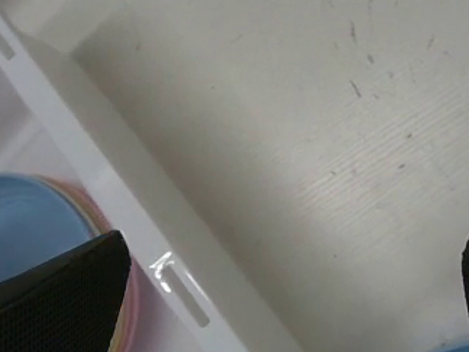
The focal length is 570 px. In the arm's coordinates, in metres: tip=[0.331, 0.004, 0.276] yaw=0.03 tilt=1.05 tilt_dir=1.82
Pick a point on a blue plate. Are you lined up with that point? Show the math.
Blue plate: pixel (0, 226)
Where the gripper would land if it went straight down: (439, 253)
Offset right in the image ≈ -0.338 m
Offset up in the image ≈ 0.018 m
Image right, in the arm's axes = (cos(yaw), sin(yaw)) = (cos(0.03), sin(0.03)) = (1.000, 0.030)
Image up, in the arm's axes = (-sin(yaw), cos(yaw)) = (-0.030, 1.000)
Move = offset right × image right + offset up × image up = -0.338 × (1.000, 0.030) + 0.018 × (-0.030, 1.000) = (-0.339, 0.008) m
Target = tip + move = (0.331, 0.004) + (-0.339, 0.008) = (-0.008, 0.012) m
Length of the move = √((-0.339)² + 0.008²) = 0.339 m
Lined up (within 0.02 m)? 0.339 ≥ 0.02, so no
